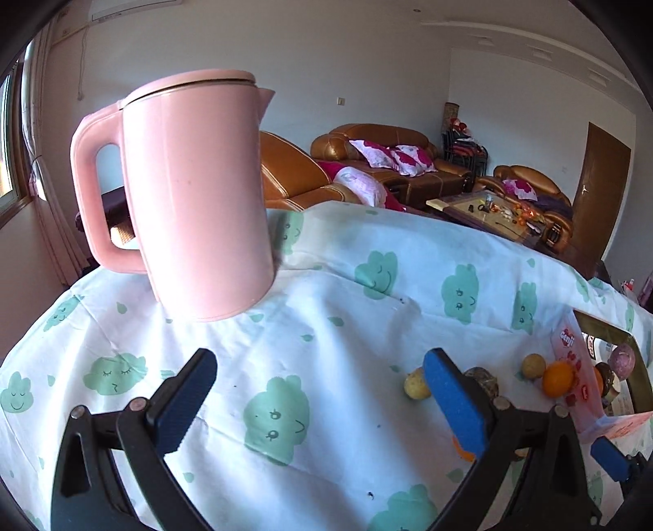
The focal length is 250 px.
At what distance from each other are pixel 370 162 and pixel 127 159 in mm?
2239

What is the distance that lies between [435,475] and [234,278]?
22.7 cm

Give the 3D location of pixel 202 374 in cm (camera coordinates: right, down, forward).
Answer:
(-4.6, 3.8, 8.7)

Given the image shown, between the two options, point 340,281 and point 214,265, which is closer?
point 214,265

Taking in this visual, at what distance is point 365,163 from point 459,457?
230.2cm

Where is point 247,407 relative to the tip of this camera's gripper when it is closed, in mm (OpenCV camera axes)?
(-50, 54, 22)

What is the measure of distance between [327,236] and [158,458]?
25.4cm

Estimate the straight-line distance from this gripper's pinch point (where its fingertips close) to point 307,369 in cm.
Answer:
6.1

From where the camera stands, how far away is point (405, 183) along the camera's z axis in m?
2.020

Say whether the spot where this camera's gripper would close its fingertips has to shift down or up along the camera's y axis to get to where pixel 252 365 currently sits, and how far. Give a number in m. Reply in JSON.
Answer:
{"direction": "down", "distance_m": 0.033}

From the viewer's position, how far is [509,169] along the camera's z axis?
2.698m

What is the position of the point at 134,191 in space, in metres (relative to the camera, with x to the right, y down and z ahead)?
(-0.152, -0.072, 0.154)

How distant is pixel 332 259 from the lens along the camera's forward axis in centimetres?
27.0

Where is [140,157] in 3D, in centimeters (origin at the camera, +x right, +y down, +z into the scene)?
(-13.6, -9.2, 13.6)

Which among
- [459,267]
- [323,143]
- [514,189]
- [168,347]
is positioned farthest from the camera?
[514,189]

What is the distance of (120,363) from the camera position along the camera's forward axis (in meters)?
0.163

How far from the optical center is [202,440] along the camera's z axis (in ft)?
0.421

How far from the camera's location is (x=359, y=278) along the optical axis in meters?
0.257

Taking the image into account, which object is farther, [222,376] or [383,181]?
[383,181]

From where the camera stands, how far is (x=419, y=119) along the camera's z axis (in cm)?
300.2

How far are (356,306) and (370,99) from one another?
3.144 meters

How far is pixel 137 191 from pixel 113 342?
0.471ft

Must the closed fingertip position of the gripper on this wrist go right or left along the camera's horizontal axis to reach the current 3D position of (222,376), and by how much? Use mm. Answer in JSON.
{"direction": "left", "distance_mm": 74}

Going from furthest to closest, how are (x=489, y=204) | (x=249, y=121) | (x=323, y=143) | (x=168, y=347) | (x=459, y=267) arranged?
(x=323, y=143)
(x=489, y=204)
(x=459, y=267)
(x=168, y=347)
(x=249, y=121)

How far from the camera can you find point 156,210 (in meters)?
0.162

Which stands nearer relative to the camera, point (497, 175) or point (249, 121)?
point (249, 121)

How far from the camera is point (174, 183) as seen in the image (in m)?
0.151
